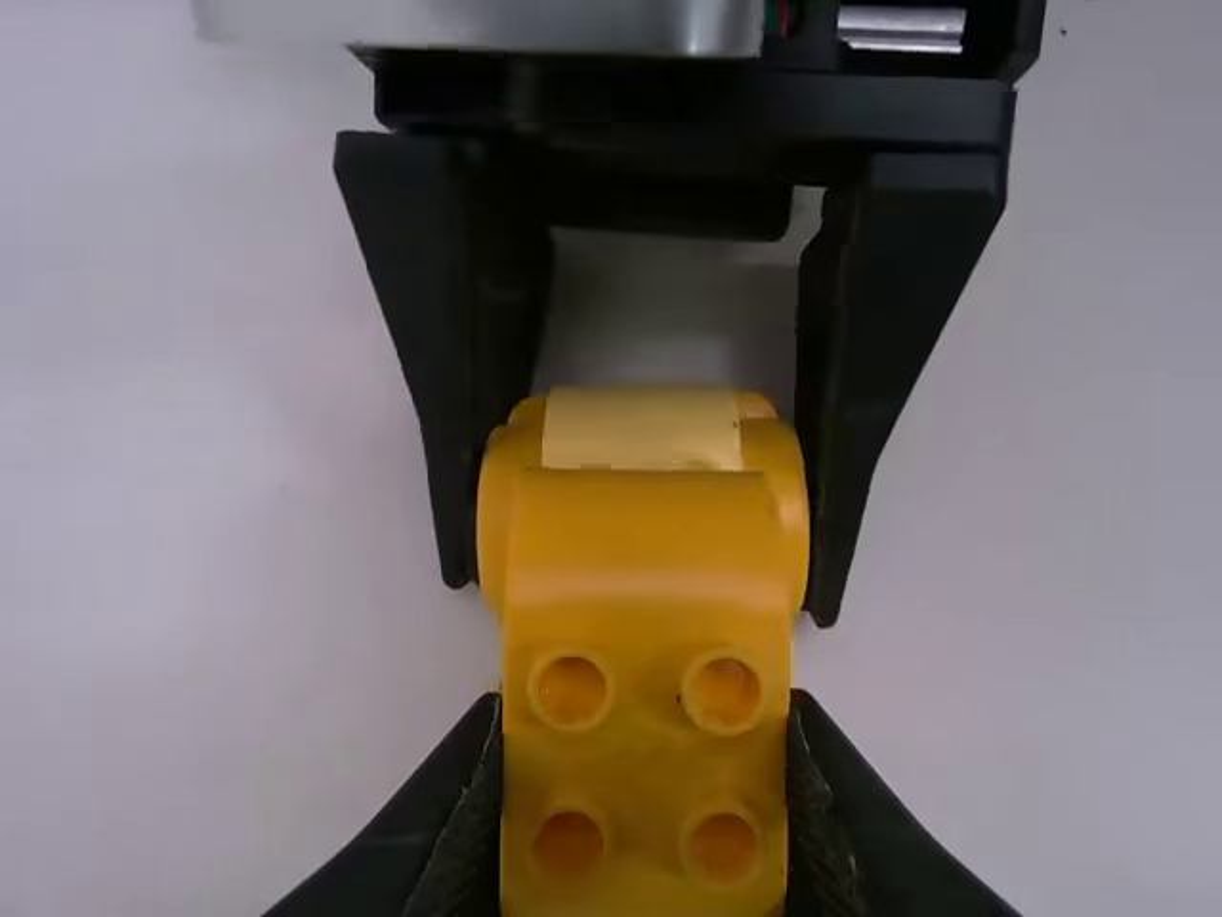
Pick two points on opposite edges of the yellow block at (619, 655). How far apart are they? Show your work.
Actual size ≈ 3.2 cm
Edge pixels: (505, 655), (789, 655)
Size in pixels = 789 - 505 = 284 px
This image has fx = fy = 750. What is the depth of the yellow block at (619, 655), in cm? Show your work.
Depth = focal length · actual size / size in pixels = 750 · 3.2 / 284 = 8.5 cm
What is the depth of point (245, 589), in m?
0.153
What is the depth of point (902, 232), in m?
0.104
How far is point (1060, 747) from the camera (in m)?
0.146
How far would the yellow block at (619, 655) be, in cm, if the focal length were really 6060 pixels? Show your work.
Depth = focal length · actual size / size in pixels = 6060 · 3.2 / 284 = 68.3 cm
